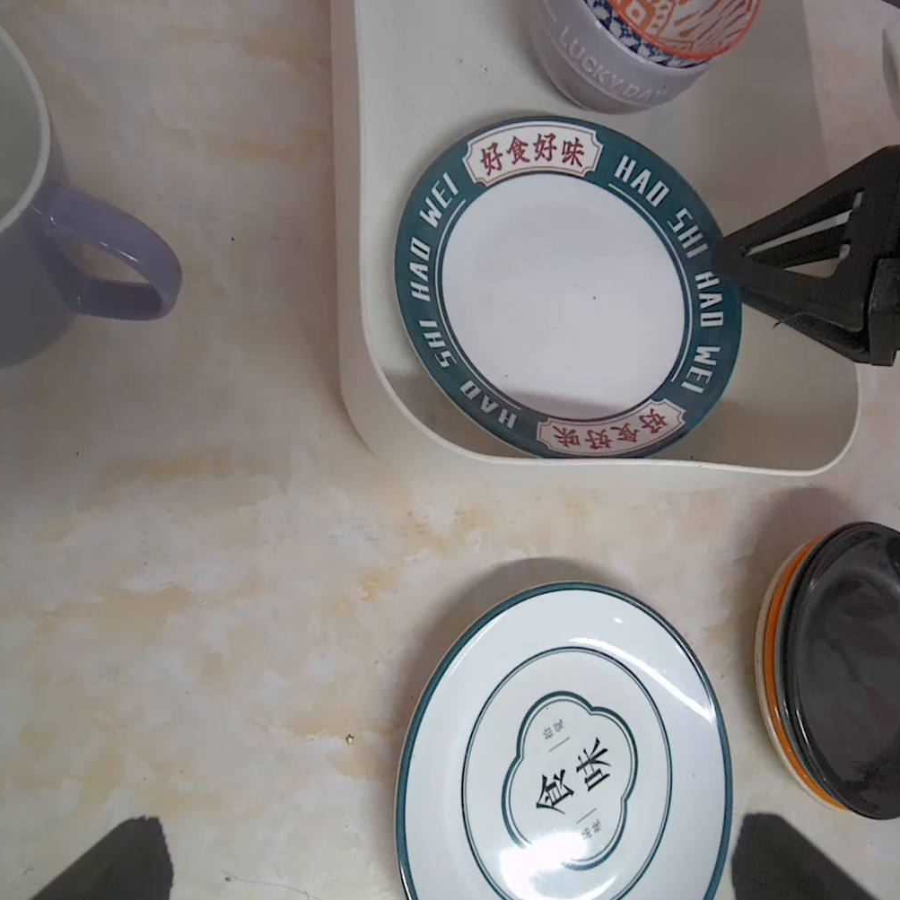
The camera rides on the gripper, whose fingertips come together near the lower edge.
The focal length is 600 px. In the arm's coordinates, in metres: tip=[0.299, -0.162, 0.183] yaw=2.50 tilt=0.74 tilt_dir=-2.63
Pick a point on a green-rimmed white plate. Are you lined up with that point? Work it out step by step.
Green-rimmed white plate: at (564, 764)
Spot straight below the gripper: (292, 725)
Gap right in the image ≈ 0.134 m
Gap up in the image ≈ -0.024 m
Image right, in the arm's axes = (cos(yaw), sin(yaw)) = (cos(2.50), sin(2.50)) = (-0.801, 0.598)
Image up, in the arm's axes = (-sin(yaw), cos(yaw)) = (-0.598, -0.801)
Move = gap right × image right + gap up × image up = 0.134 × (-0.801, 0.598) + (-0.024) × (-0.598, -0.801) = (-0.093, 0.099) m
Goal = tip + move = (0.299, -0.162) + (-0.093, 0.099) = (0.206, -0.063) m
Distance to move = √((-0.093)² + 0.099²) = 0.136 m
Lined up (within 0.02 m)? 0.136 ≥ 0.02, so no
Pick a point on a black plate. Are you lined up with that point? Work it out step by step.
Black plate: at (869, 667)
Spot straight below the gripper: (292, 725)
Gap right in the image ≈ 0.328 m
Gap up in the image ≈ 0.018 m
Image right, in the arm's axes = (cos(yaw), sin(yaw)) = (cos(2.50), sin(2.50)) = (-0.801, 0.598)
Image up, in the arm's axes = (-sin(yaw), cos(yaw)) = (-0.598, -0.801)
Move = gap right × image right + gap up × image up = 0.328 × (-0.801, 0.598) + 0.018 × (-0.598, -0.801) = (-0.273, 0.182) m
Goal = tip + move = (0.299, -0.162) + (-0.273, 0.182) = (0.026, 0.020) m
Distance to move = √((-0.273)² + 0.182²) = 0.328 m
Lined up (within 0.02 m)? 0.328 ≥ 0.02, so no
